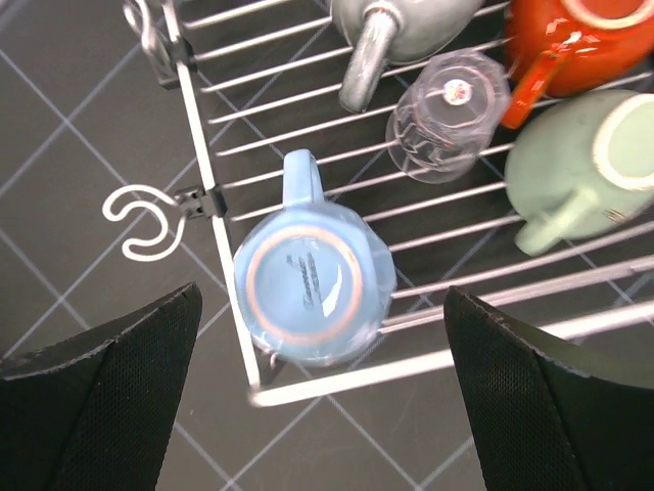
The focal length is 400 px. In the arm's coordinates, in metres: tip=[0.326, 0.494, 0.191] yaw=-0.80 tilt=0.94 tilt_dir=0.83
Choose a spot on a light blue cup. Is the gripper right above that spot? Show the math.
Light blue cup: at (311, 284)
Where the gripper would land: (323, 292)
Gap right in the picture ≈ -0.005 m
Gap up in the picture ≈ 0.002 m
Picture right, in the arm's axes = (cos(yaw), sin(yaw)) = (cos(-0.80), sin(-0.80)) = (0.697, -0.717)
Picture up, in the arm's axes = (-sin(yaw), cos(yaw)) = (0.717, 0.697)
Move = gap right · picture right + gap up · picture up = -0.005 · (0.697, -0.717) + 0.002 · (0.717, 0.697) = (-0.002, 0.005) m
Target = tip + move = (0.326, 0.494) + (-0.002, 0.005) = (0.324, 0.499) m
Distance to move = √((-0.002)² + 0.005²) = 0.005 m
Lined up (within 0.02 m)? 0.005 < 0.02, so yes
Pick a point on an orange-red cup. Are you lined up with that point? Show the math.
Orange-red cup: at (572, 41)
Where the gripper would land: (323, 292)
Gap right in the picture ≈ 0.128 m
Gap up in the picture ≈ 0.130 m
Picture right, in the arm's axes = (cos(yaw), sin(yaw)) = (cos(-0.80), sin(-0.80)) = (0.697, -0.717)
Picture up, in the arm's axes = (-sin(yaw), cos(yaw)) = (0.717, 0.697)
Move = gap right · picture right + gap up · picture up = 0.128 · (0.697, -0.717) + 0.130 · (0.717, 0.697) = (0.182, -0.001) m
Target = tip + move = (0.326, 0.494) + (0.182, -0.001) = (0.508, 0.493) m
Distance to move = √(0.182² + (-0.001)²) = 0.182 m
Lined up (within 0.02 m)? 0.182 ≥ 0.02, so no
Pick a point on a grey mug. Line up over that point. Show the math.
Grey mug: at (393, 31)
Where the gripper would land: (323, 292)
Gap right in the picture ≈ 0.032 m
Gap up in the picture ≈ 0.129 m
Picture right, in the arm's axes = (cos(yaw), sin(yaw)) = (cos(-0.80), sin(-0.80)) = (0.697, -0.717)
Picture up, in the arm's axes = (-sin(yaw), cos(yaw)) = (0.717, 0.697)
Move = gap right · picture right + gap up · picture up = 0.032 · (0.697, -0.717) + 0.129 · (0.717, 0.697) = (0.115, 0.067) m
Target = tip + move = (0.326, 0.494) + (0.115, 0.067) = (0.441, 0.561) m
Distance to move = √(0.115² + 0.067²) = 0.133 m
Already lined up (within 0.02 m)? 0.133 ≥ 0.02, so no
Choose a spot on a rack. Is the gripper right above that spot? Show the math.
Rack: at (195, 117)
Where the gripper would land: (323, 292)
Gap right in the picture ≈ -0.091 m
Gap up in the picture ≈ 0.105 m
Picture right, in the arm's axes = (cos(yaw), sin(yaw)) = (cos(-0.80), sin(-0.80)) = (0.697, -0.717)
Picture up, in the arm's axes = (-sin(yaw), cos(yaw)) = (0.717, 0.697)
Move = gap right · picture right + gap up · picture up = -0.091 · (0.697, -0.717) + 0.105 · (0.717, 0.697) = (0.012, 0.138) m
Target = tip + move = (0.326, 0.494) + (0.012, 0.138) = (0.338, 0.632) m
Distance to move = √(0.012² + 0.138²) = 0.139 m
Lined up (within 0.02 m)? 0.139 ≥ 0.02, so no
